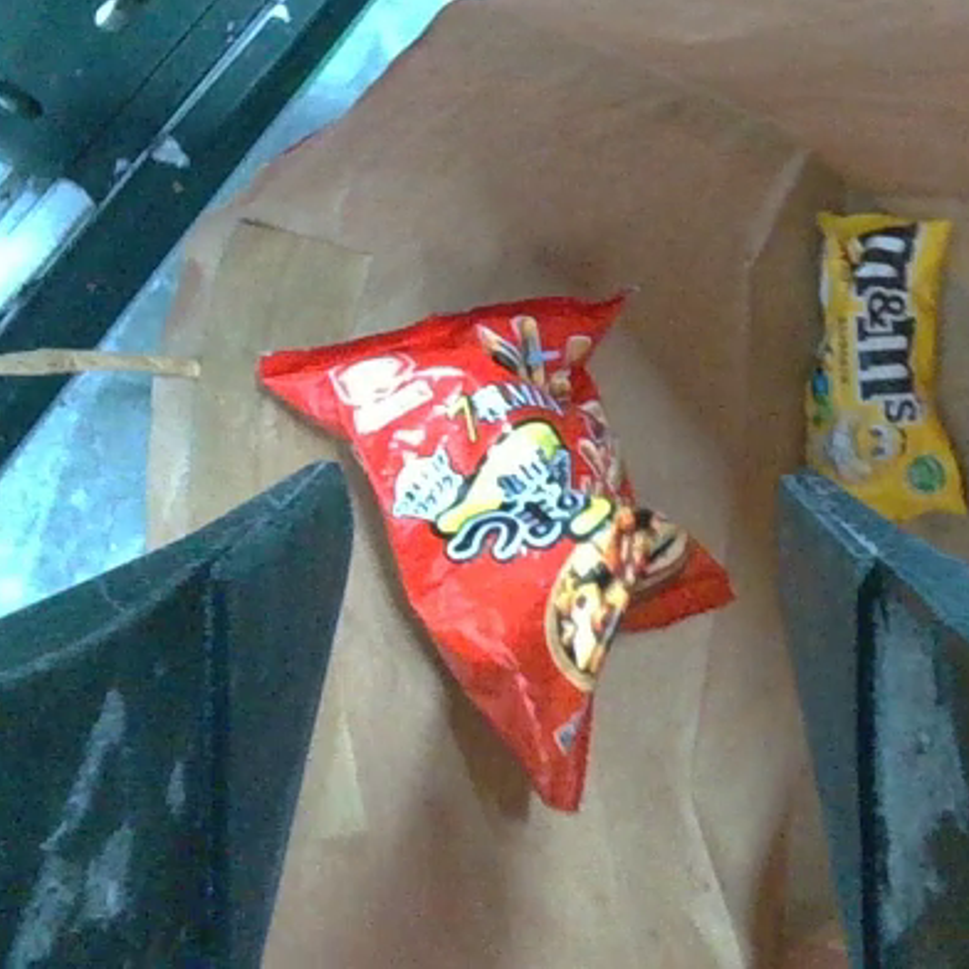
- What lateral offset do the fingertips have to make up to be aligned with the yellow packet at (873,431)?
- Something like 10.4 cm to the right.
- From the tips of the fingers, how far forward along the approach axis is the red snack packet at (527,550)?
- Close to 3.6 cm.
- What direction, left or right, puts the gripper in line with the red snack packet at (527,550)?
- Pretty sure it's left.
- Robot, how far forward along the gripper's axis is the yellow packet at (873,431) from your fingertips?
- 12.8 cm along the approach axis.
